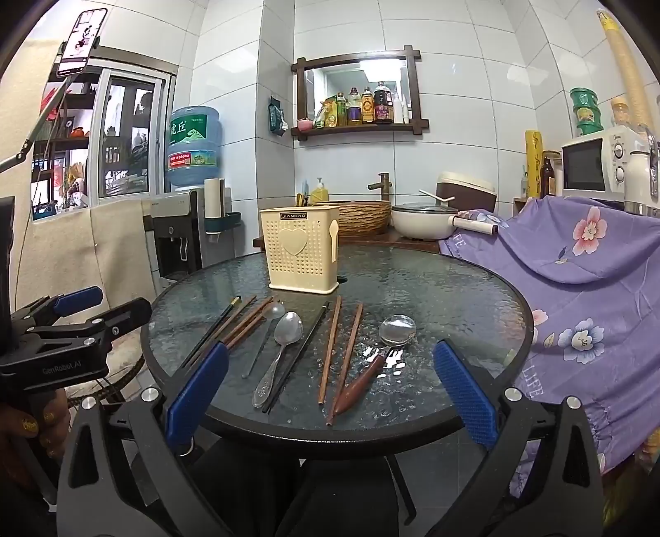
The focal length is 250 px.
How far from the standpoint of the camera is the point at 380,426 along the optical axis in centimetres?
17.7

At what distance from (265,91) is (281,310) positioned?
1.191m

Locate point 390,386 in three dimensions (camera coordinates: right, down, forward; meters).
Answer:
(0.059, 0.118, 0.226)

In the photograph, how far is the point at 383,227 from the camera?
110.3 centimetres

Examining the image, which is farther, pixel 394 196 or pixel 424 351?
pixel 394 196

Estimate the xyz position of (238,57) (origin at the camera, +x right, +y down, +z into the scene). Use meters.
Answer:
(-0.485, -1.110, 0.943)

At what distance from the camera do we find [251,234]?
1.192 meters

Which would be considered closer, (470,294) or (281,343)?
(281,343)

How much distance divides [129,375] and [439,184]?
1.319 metres

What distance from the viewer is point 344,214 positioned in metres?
0.996

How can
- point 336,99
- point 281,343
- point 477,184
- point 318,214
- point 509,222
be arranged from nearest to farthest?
point 281,343 < point 318,214 < point 509,222 < point 477,184 < point 336,99

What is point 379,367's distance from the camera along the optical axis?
25.0cm

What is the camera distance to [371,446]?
6.39 inches

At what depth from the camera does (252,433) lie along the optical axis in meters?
0.169

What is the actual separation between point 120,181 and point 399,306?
1.331 meters

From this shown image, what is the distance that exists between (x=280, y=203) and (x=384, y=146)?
0.655 meters

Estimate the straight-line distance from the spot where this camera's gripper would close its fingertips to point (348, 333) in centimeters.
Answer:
20.8

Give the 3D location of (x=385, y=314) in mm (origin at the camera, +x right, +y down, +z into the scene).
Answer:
(86, 73, 384)

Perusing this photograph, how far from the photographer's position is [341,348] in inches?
11.61

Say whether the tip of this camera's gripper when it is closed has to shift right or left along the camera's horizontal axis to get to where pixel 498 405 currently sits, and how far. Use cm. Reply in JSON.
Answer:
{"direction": "right", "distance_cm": 5.4}

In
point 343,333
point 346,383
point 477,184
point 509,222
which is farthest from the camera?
point 477,184

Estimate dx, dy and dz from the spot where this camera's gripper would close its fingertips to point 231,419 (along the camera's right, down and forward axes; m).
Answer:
(-0.086, 0.095, 0.050)

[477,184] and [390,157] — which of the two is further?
[390,157]

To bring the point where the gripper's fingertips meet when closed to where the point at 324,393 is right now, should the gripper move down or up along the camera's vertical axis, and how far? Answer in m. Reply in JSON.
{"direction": "down", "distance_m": 0.081}

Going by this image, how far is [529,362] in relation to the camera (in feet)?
1.537

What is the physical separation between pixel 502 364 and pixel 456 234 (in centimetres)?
75.4

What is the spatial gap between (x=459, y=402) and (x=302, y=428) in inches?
5.80
